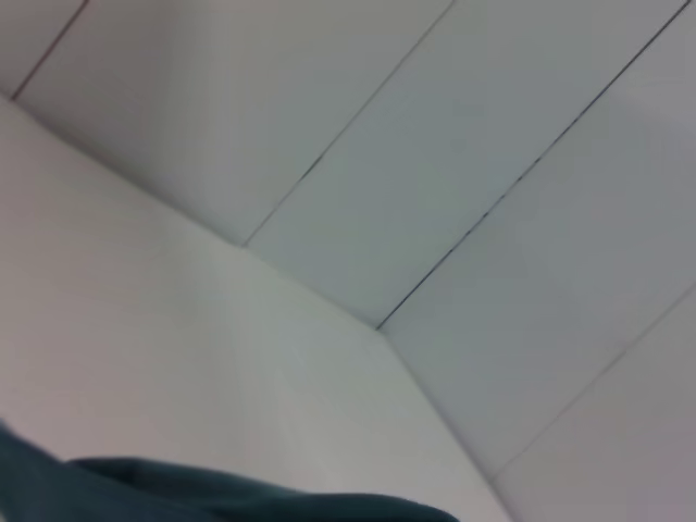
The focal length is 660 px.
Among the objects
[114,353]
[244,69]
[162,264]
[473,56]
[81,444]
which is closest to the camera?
[81,444]

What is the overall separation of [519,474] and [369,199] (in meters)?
0.51

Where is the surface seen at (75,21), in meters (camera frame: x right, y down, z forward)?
(-0.321, -0.296, 0.811)

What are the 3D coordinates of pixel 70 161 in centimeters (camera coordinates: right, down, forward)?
(-33.1, -12.7, 81.8)

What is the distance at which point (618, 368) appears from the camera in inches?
39.69

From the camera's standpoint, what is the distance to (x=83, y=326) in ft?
1.80

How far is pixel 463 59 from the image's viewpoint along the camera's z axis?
105.4 centimetres

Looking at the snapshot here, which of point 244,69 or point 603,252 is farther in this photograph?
point 603,252

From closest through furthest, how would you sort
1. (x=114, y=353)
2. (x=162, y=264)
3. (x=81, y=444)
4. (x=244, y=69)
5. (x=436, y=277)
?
(x=81, y=444)
(x=114, y=353)
(x=162, y=264)
(x=244, y=69)
(x=436, y=277)

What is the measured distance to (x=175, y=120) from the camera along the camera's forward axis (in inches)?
36.31

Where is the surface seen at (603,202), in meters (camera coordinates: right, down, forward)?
(0.447, -0.107, 1.140)

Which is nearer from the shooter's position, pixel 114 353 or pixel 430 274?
pixel 114 353

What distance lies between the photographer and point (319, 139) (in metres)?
1.03

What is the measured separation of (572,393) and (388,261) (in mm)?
393

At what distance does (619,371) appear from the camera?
1.01 metres

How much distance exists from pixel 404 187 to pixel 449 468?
469 mm

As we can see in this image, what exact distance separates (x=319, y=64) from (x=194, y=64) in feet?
0.59

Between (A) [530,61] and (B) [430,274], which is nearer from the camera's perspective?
(A) [530,61]

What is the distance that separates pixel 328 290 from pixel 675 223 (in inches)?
22.82

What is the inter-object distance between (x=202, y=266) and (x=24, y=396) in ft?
1.44

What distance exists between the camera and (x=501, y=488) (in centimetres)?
105.0

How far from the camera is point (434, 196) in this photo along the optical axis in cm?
119.1

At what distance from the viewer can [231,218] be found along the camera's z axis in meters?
1.04
